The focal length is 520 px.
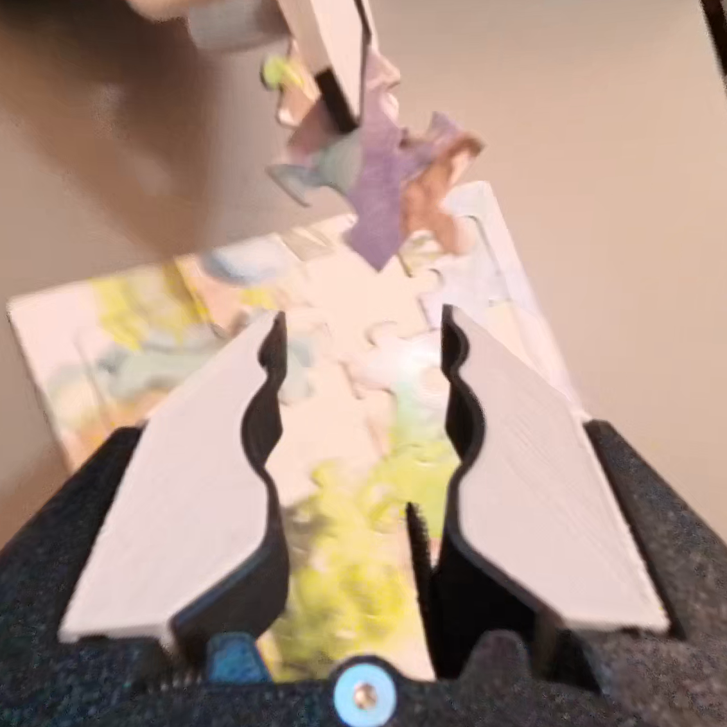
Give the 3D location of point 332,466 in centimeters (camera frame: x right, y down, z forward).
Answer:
(-1.3, 4.3, 21.5)

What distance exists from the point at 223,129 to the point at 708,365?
282 mm

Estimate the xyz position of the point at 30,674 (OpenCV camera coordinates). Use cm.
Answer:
(-3.7, 3.4, 5.8)

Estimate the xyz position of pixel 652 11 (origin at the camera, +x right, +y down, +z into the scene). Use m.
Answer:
(0.182, -0.220, 0.322)

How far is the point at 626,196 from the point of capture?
0.291m

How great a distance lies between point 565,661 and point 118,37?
262mm

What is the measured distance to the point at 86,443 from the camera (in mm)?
190

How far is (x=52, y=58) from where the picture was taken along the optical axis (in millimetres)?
207

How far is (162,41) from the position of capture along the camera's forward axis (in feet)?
0.730

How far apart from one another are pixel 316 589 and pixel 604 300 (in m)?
0.203

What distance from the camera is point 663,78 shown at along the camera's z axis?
31.5 centimetres

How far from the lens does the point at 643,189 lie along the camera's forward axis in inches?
11.64

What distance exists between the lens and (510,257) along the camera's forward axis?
26.0cm

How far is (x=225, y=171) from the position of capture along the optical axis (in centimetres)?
22.2

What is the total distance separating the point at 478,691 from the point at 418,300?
199mm

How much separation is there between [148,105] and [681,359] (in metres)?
0.292

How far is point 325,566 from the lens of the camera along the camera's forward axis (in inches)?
8.16
